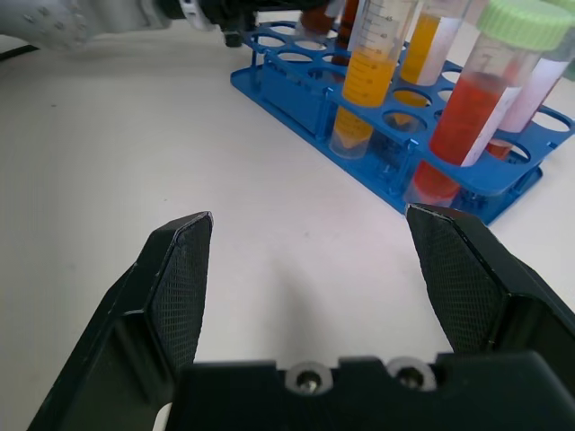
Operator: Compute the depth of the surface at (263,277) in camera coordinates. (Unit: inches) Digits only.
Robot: 7.3
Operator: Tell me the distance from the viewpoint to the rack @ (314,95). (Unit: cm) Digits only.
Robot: 25.1
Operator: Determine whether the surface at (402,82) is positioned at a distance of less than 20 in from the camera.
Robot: yes
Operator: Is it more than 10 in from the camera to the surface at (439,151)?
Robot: no
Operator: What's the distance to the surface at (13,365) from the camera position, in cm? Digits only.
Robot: 14.3
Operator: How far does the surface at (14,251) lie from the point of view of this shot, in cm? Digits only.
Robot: 17.9
